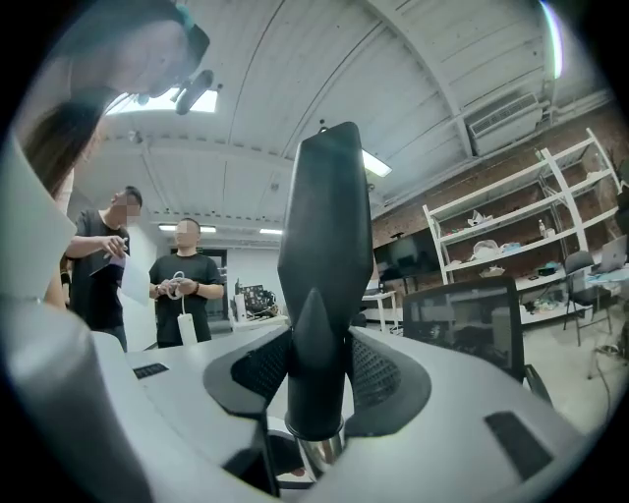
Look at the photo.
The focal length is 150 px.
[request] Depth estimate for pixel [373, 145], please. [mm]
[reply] 1991 mm.
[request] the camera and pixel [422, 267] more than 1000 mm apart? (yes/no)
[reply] Yes.
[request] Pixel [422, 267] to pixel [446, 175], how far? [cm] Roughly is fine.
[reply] 192 cm.
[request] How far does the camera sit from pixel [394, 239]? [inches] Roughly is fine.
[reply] 128 in.
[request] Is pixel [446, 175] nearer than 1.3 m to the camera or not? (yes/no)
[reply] No.
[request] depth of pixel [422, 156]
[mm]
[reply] 2144 mm.
